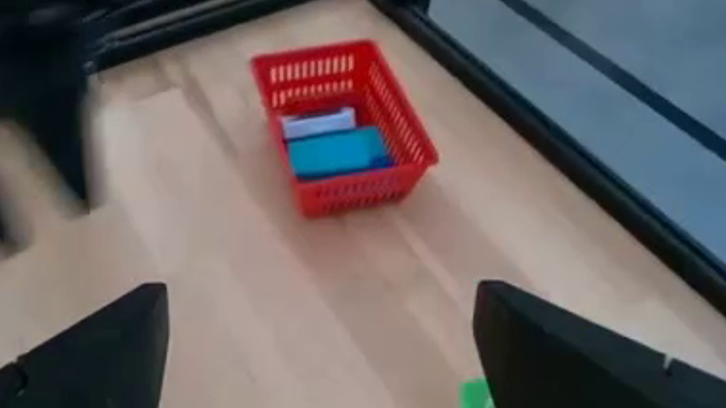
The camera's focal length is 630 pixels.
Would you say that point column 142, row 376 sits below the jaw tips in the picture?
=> Yes.
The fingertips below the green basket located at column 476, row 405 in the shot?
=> No.
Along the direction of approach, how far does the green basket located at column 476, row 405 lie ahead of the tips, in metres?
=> Around 0.195 metres to go.
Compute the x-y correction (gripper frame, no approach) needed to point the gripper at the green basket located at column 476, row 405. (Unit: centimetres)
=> It's 10.6 centimetres to the right and 17.7 centimetres down.
